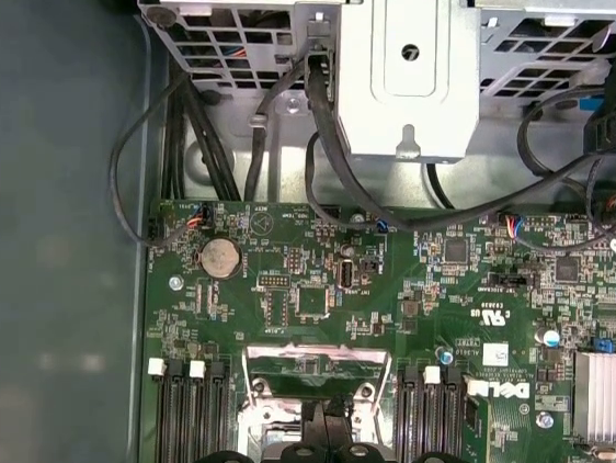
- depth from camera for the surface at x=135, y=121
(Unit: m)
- 0.214 meters
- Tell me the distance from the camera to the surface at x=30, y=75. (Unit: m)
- 0.135 meters
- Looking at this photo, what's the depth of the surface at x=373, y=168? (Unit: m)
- 0.245 meters
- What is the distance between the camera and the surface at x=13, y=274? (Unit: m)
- 0.129 meters
